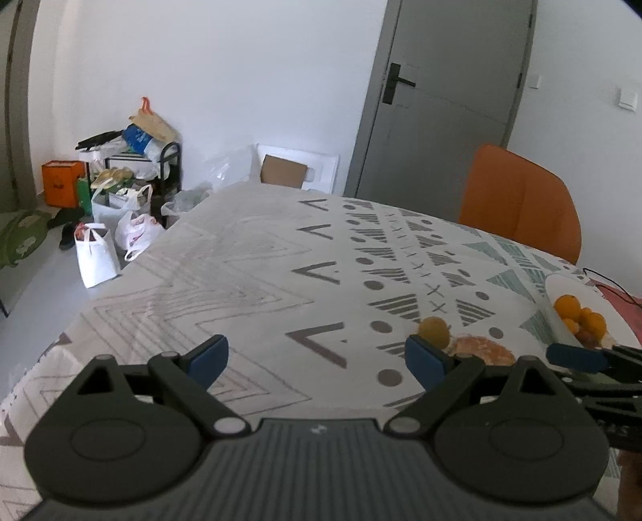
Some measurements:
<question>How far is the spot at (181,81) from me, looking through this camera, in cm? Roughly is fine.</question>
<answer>About 132 centimetres from the camera.</answer>
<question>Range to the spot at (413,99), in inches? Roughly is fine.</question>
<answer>Looks like 53 inches.</answer>
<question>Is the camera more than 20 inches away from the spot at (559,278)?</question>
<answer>No.</answer>
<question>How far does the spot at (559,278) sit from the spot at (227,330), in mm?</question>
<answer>They're about 400 millimetres apart.</answer>
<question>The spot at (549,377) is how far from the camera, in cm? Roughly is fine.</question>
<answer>Around 7 centimetres.</answer>
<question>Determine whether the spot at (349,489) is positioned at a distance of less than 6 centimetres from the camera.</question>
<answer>Yes.</answer>
